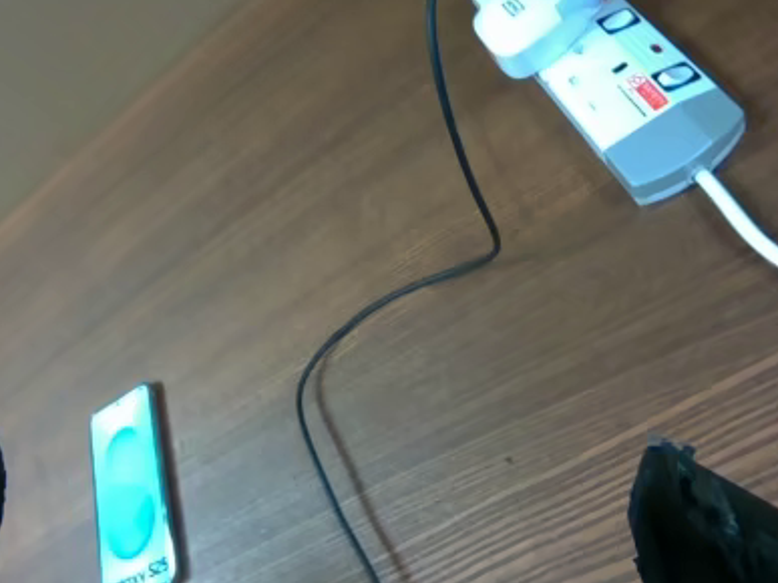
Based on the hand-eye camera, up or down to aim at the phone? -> down
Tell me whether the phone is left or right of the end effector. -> left
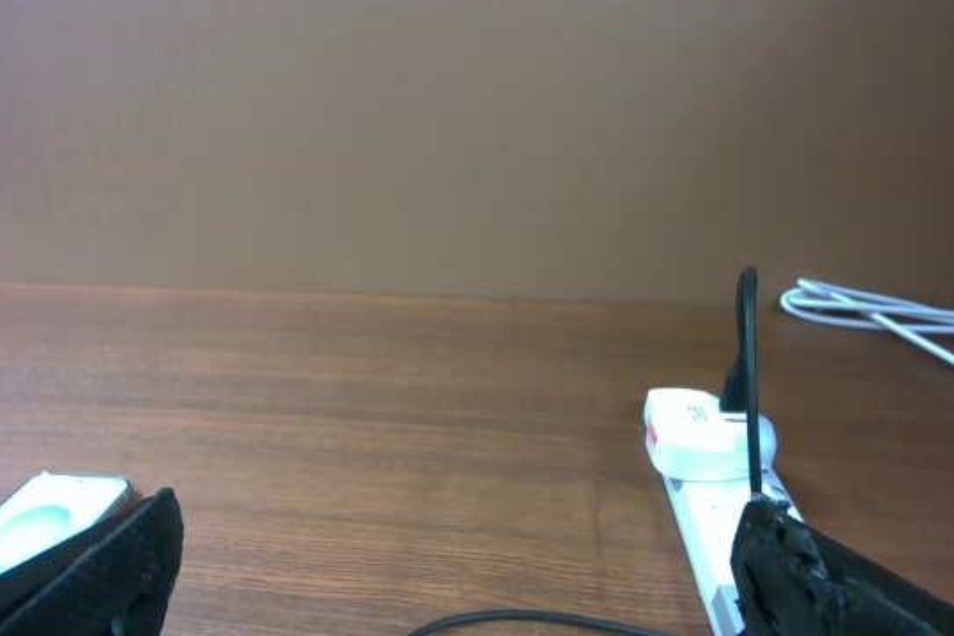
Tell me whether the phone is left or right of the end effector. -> left
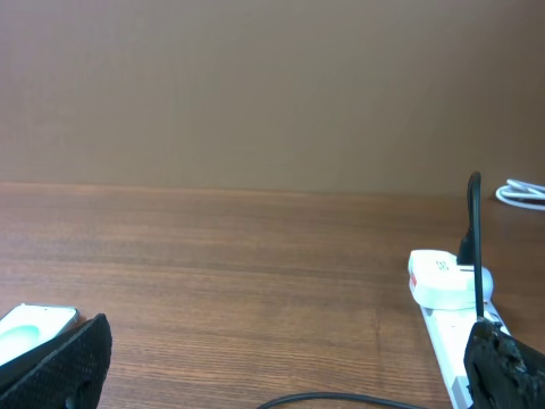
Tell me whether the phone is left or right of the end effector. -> left
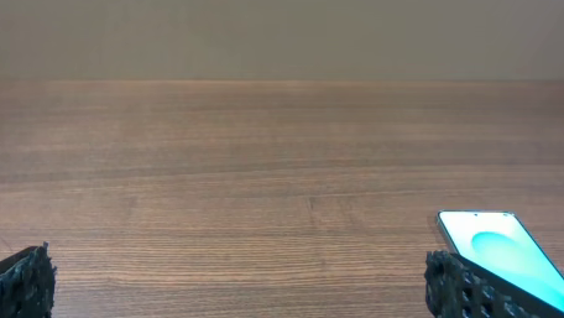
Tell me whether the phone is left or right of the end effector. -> right
